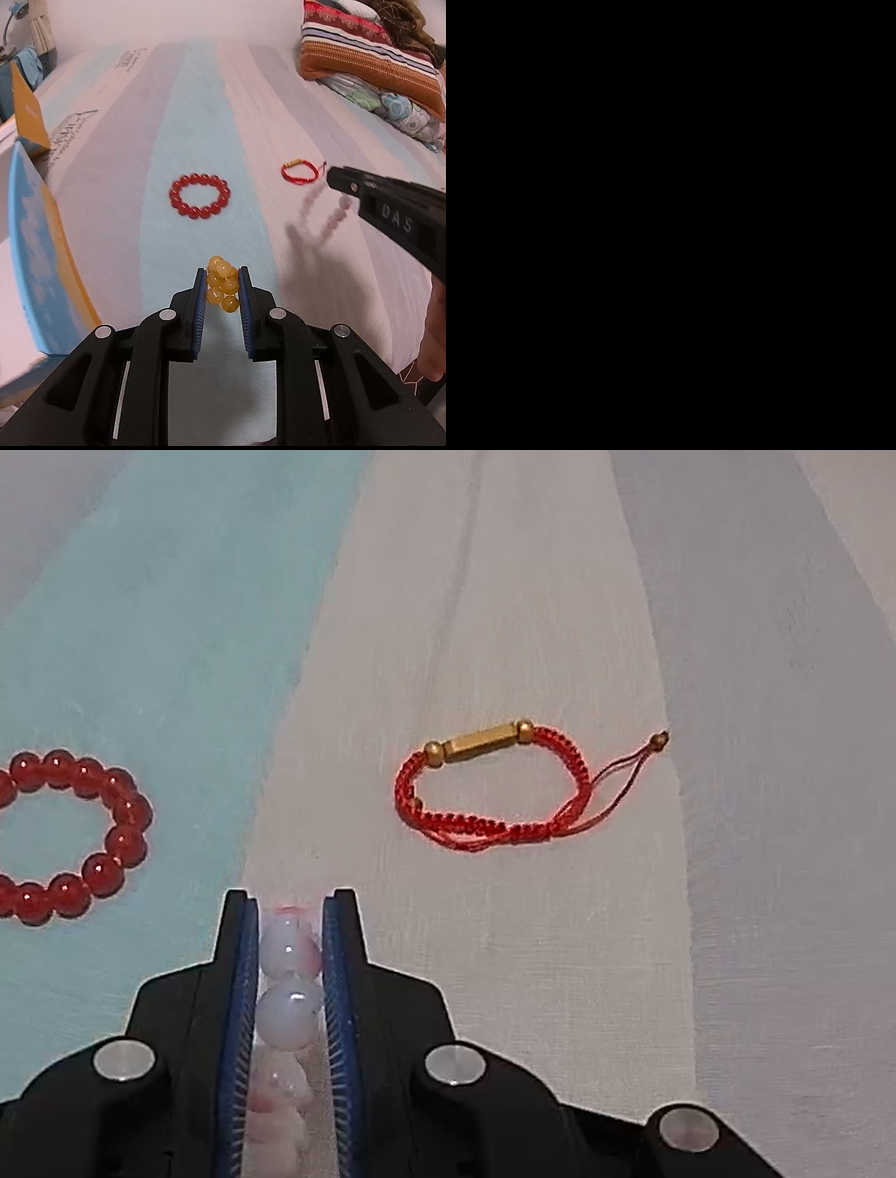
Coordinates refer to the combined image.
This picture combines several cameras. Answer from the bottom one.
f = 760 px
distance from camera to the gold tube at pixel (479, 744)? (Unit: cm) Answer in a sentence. The camera is separated from the gold tube at pixel (479, 744) by 27.5 cm.
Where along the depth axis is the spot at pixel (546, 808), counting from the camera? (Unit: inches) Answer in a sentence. From where the picture was taken, the spot at pixel (546, 808) is about 10.5 in away.
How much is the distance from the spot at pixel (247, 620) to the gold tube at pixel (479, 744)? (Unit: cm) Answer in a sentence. The gold tube at pixel (479, 744) lies at a distance from the spot at pixel (247, 620) of about 12.0 cm.
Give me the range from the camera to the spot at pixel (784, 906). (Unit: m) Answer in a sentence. From where the picture was taken, the spot at pixel (784, 906) is about 0.253 m away.
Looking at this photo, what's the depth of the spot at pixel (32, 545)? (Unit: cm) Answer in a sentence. Looking through the camera, the spot at pixel (32, 545) is about 33.7 cm away.
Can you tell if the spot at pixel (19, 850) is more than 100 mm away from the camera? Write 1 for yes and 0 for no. 1
